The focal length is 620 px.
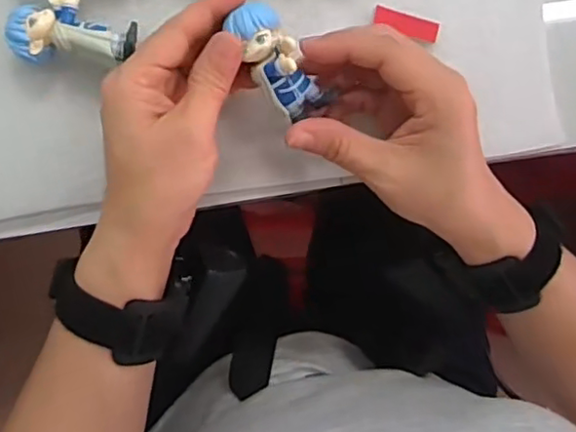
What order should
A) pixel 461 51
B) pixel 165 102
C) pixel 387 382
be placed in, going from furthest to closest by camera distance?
pixel 387 382
pixel 461 51
pixel 165 102

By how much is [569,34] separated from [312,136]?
0.18 m

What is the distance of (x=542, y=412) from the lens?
1.053ft

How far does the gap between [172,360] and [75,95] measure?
154 millimetres

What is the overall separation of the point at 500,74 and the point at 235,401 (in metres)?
0.29

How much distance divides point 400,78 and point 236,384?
0.27 meters

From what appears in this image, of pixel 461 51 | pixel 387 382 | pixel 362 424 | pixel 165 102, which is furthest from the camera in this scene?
pixel 387 382

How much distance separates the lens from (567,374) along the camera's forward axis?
14.14 inches

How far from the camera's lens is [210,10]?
11.28 inches

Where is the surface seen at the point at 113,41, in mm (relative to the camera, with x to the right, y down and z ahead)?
(-88, -88, 309)

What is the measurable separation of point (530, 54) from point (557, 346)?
169 mm

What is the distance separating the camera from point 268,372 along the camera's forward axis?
463mm

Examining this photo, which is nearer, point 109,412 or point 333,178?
point 109,412

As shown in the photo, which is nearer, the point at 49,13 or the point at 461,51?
the point at 49,13

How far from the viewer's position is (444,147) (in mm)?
293

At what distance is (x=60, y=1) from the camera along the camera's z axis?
0.994 feet

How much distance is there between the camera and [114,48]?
30.7 centimetres

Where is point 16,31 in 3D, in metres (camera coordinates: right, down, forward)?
(-0.132, -0.090, 0.297)

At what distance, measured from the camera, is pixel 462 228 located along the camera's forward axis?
12.30 inches

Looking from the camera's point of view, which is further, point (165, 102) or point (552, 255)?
point (552, 255)

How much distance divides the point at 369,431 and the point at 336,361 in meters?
0.16

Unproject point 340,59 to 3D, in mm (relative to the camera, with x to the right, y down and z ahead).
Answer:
(25, -73, 289)

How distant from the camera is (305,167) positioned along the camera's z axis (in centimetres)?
34.6
